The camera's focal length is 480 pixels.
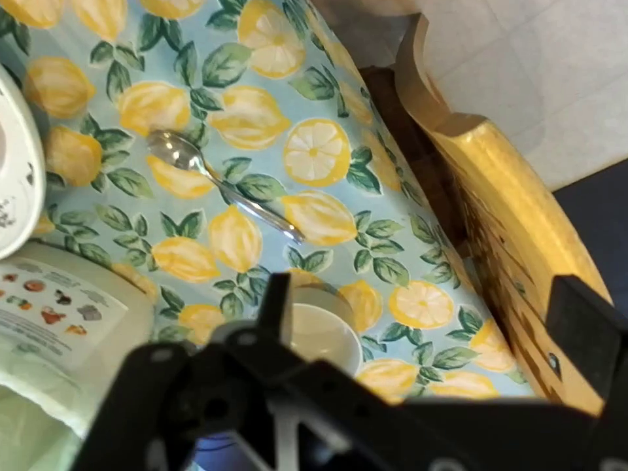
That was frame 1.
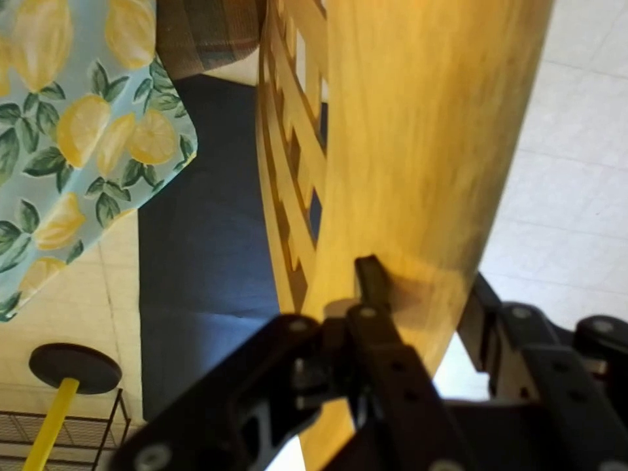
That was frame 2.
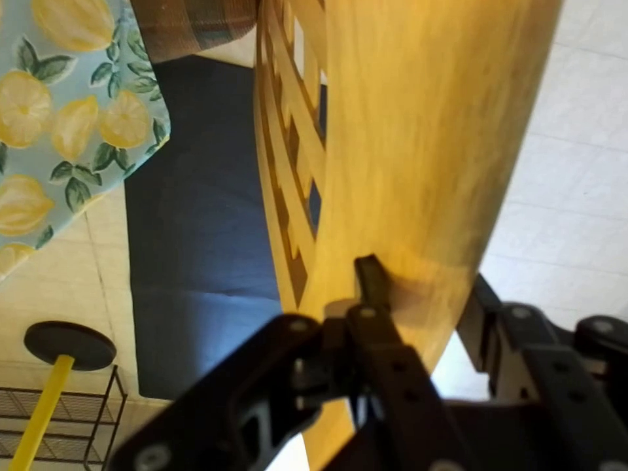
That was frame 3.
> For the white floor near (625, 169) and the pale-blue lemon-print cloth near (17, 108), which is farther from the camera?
The white floor
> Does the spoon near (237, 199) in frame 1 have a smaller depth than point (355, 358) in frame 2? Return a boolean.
False
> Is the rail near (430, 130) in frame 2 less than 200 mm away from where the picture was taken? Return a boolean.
True
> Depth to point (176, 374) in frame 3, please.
2271 mm
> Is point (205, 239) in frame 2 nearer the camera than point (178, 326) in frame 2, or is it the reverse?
Point (205, 239) in frame 2
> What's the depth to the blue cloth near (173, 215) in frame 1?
600 mm
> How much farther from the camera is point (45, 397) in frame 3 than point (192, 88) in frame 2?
788 mm
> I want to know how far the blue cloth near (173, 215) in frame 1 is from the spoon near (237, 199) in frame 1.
91 mm
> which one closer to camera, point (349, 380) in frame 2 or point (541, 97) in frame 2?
Point (349, 380) in frame 2
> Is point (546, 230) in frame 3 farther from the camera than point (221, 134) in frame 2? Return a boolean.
True
